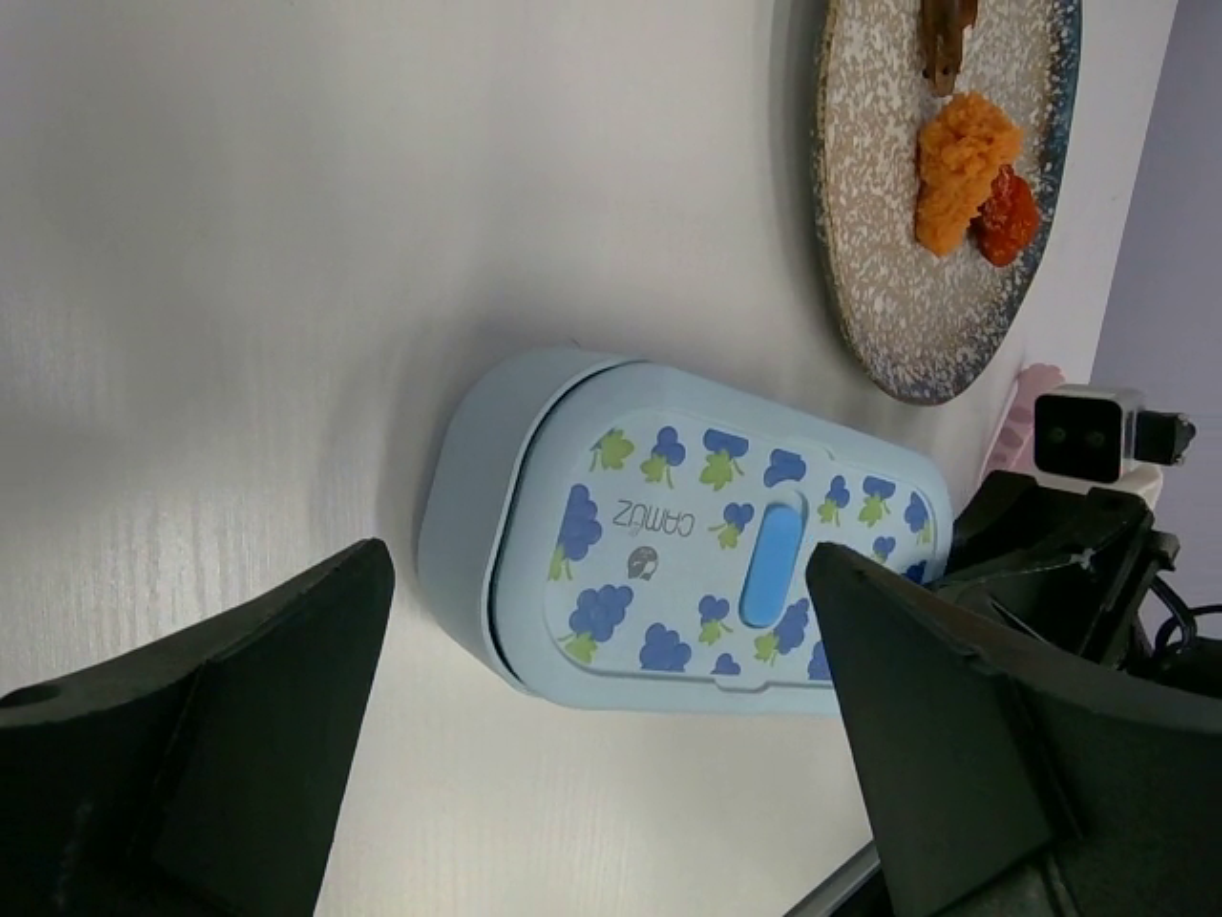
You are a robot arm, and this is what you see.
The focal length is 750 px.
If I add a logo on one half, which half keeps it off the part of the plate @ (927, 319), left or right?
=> left
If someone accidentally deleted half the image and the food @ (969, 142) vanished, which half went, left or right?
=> right
